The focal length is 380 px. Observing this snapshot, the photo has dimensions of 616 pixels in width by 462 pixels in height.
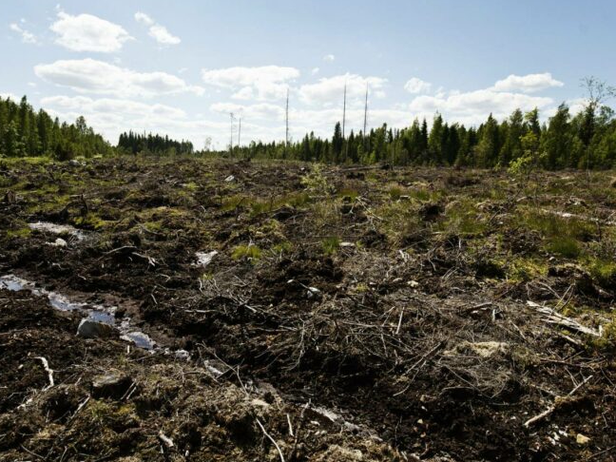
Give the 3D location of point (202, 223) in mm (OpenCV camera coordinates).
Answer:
(-3041, -208, 11098)

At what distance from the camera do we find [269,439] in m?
3.09

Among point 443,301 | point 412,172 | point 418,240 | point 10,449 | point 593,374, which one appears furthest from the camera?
point 412,172

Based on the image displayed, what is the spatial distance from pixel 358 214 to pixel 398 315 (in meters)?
5.74

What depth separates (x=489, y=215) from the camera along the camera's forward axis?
9.57 m

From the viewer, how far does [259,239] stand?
8.90m

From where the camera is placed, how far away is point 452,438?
131 inches

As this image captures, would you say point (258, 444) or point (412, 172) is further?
point (412, 172)

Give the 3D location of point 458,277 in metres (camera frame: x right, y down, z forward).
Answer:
(2.47, 0.75, 6.15)

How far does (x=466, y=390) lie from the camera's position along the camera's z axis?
3729mm

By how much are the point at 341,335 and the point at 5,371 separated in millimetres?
3465

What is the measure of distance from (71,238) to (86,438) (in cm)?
819

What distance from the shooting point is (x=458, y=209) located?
10.2m

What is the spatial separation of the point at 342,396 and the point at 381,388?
0.42 metres

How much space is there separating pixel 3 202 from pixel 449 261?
49.3 ft

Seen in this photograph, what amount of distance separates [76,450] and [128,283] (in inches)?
172

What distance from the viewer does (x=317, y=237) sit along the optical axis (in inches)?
345

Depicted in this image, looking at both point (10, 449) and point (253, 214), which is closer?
point (10, 449)

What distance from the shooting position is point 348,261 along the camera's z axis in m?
6.98

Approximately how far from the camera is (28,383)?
3.58 m

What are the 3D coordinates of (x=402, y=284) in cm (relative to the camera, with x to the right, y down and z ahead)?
(151, 85, 599)

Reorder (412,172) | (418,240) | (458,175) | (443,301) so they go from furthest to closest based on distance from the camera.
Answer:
(412,172), (458,175), (418,240), (443,301)

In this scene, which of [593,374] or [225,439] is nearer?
[225,439]
